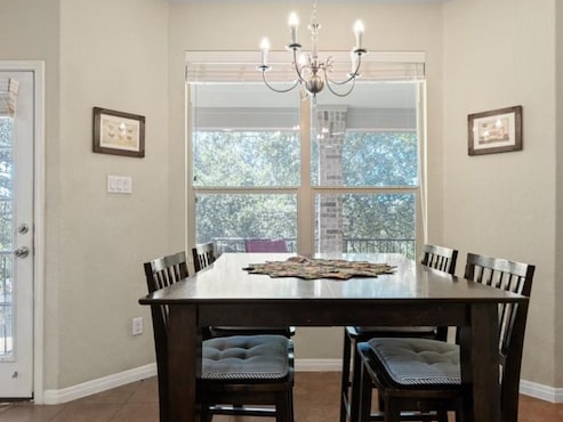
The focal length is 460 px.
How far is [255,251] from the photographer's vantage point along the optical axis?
348 centimetres

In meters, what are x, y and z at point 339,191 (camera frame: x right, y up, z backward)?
(0.44, 0.15, -3.46)

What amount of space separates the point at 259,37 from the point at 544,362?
2894 mm

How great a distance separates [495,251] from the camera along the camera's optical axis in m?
3.07

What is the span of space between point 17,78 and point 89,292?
53.6 inches

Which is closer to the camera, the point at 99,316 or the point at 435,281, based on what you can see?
the point at 435,281

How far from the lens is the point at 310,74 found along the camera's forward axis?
2.30 meters

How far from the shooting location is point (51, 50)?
2800 millimetres

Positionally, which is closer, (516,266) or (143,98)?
(516,266)

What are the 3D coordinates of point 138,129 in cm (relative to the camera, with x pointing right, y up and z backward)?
(-98, 56, -321)

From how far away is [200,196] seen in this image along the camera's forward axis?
347 cm

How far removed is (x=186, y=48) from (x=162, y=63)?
0.21 m

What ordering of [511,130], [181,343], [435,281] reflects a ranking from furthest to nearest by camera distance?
[511,130] > [435,281] > [181,343]

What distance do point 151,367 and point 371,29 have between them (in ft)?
9.52

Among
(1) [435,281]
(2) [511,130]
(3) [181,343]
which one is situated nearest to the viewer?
(3) [181,343]

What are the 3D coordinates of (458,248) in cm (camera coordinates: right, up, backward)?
(127, -27, -328)

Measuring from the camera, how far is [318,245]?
347 centimetres

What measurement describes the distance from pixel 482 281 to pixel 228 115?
225 cm

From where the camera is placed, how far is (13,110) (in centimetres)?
277

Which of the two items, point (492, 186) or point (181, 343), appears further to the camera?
point (492, 186)

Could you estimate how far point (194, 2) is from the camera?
3387 mm

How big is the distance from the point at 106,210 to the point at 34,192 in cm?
42

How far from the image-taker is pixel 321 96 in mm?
3447
